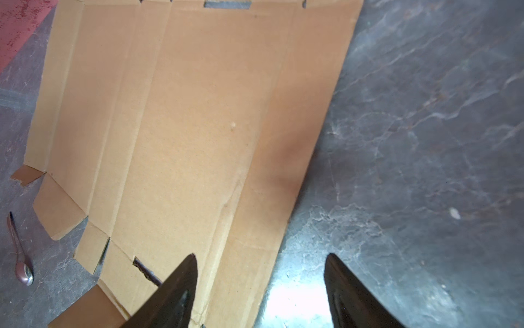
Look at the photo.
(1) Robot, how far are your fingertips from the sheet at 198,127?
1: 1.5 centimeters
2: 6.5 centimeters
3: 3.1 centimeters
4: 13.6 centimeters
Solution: 4: 13.6 centimeters
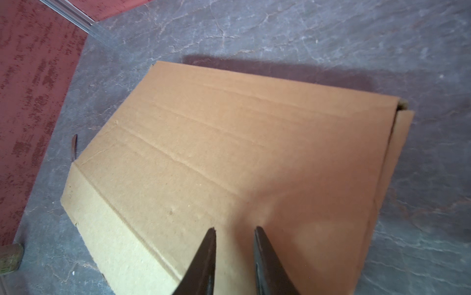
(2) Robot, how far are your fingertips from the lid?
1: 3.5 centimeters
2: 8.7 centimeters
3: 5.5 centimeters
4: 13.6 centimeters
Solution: 3: 5.5 centimeters
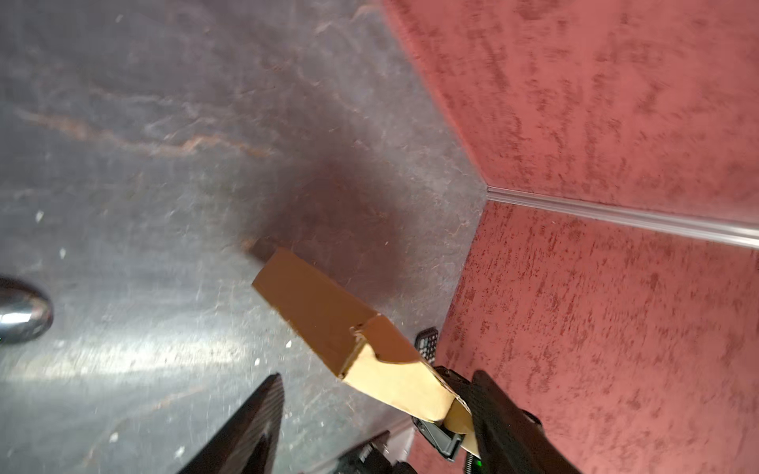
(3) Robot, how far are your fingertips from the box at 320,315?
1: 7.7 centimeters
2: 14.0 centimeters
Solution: 2: 14.0 centimeters
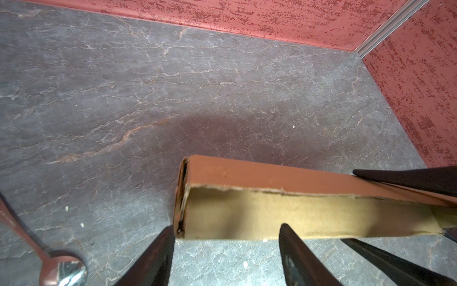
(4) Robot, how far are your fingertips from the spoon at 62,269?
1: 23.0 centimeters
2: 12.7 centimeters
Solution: 1: 23.0 centimeters
